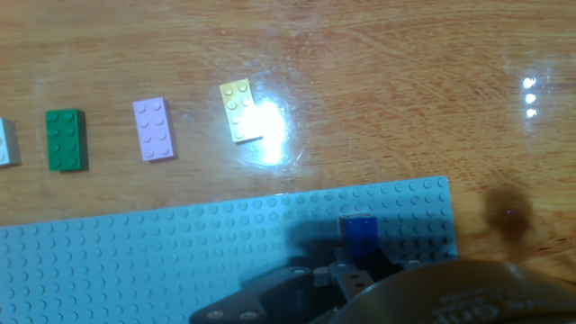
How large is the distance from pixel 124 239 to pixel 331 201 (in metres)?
0.114

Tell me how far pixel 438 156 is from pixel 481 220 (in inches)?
1.70

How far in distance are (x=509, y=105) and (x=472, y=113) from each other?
0.022 metres

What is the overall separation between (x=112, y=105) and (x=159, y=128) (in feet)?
0.105

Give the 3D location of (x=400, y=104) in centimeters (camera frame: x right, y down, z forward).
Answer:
(6.0, -3.3, 23.1)

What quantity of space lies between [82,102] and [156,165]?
53mm

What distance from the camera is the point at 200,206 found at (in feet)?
0.724

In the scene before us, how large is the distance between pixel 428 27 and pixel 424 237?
11.9cm

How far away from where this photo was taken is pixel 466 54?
0.767 feet

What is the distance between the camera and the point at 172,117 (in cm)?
22.7

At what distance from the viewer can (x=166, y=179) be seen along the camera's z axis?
0.225 meters

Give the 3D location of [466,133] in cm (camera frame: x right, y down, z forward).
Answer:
(9.8, -1.7, 23.2)

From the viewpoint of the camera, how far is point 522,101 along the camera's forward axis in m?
0.234

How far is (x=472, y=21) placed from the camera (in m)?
0.235

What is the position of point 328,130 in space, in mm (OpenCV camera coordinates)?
(19, -18, 229)

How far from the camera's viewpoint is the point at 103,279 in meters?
0.219

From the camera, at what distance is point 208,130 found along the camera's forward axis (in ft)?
0.744

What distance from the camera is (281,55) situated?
23.0cm
